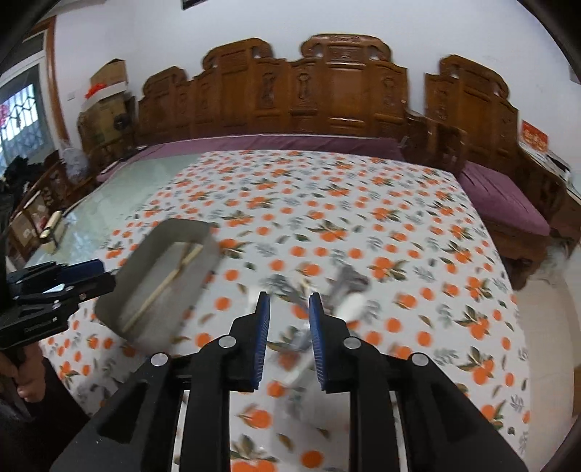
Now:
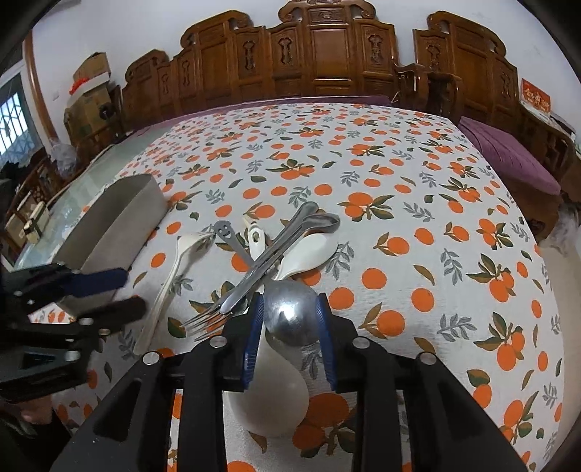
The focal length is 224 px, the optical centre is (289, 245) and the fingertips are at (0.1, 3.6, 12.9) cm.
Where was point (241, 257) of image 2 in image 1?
[302, 308]
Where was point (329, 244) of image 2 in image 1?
[364, 301]
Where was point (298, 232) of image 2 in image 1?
[341, 290]
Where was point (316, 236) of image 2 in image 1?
[355, 295]
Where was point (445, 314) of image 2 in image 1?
[438, 348]
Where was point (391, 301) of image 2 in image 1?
[404, 340]
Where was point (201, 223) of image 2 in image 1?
[258, 274]
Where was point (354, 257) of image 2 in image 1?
[380, 309]
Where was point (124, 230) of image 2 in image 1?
[191, 276]
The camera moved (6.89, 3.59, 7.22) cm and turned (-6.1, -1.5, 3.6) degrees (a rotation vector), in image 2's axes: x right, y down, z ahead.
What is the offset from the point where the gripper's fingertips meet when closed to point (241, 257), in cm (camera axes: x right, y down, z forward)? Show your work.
Same point in image 1: (302, 308)
Lens distortion: small
Corrected for the turn = (302, 308) rotated by (6.1, 1.5, -3.6) degrees = (311, 282)
Shift in x = 311 - 241 = 70 px
Pixels from centre = 311 - 289 = 22 px
Depth = (focal length * move right - pixels from centre * move ahead) / shift = (224 * 6.89 - 22 * 7.22) / 70 = (1543.36 - 158.84) / 70 = 1384.52 / 70 = 19.8 cm
Right of the camera = (x - centre x) * depth / focal length = (241 - 289) * 19.8 / 224 = -4.2 cm
Down from the camera = (y - centre y) * depth / focal length = (257 - 245) * 19.8 / 224 = 1.1 cm
Offset = (right, down, depth) - fingertips = (-4.2, 1.1, 19.8) - (0.1, 3.6, 12.9) = (-4.3, -2.5, 6.9) cm
Would closing now pinch that exact spot? no
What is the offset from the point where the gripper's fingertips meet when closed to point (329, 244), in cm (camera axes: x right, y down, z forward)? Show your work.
Same point in image 1: (364, 301)
Lens distortion: too large to triangulate
Estimated depth ~ 19.2 cm
Right of the camera = (x - centre x) * depth / focal length = (329 - 289) * 19.2 / 224 = 3.4 cm
Down from the camera = (y - centre y) * depth / focal length = (244 - 245) * 19.2 / 224 = -0.1 cm
Offset = (right, down, depth) - fingertips = (3.4, -0.1, 19.2) - (0.1, 3.6, 12.9) = (3.3, -3.7, 6.3) cm
Would closing now pinch that exact spot? no
